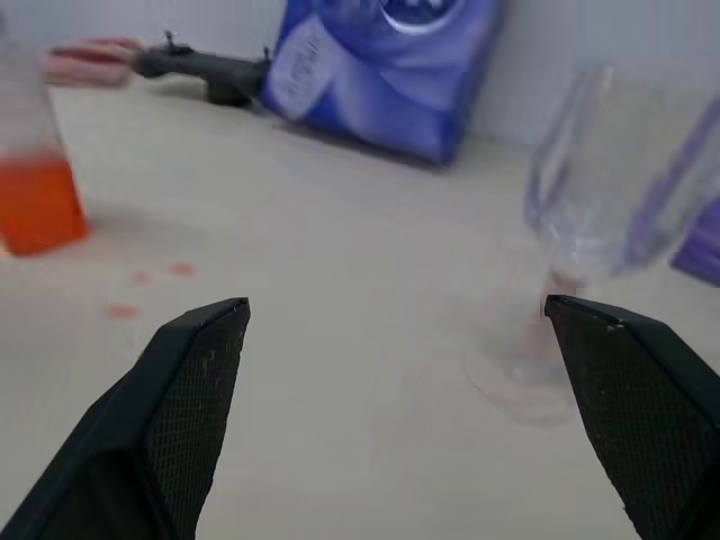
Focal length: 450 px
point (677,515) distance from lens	6.3 cm.
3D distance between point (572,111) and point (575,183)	3.1 cm.
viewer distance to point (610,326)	8.0 cm.
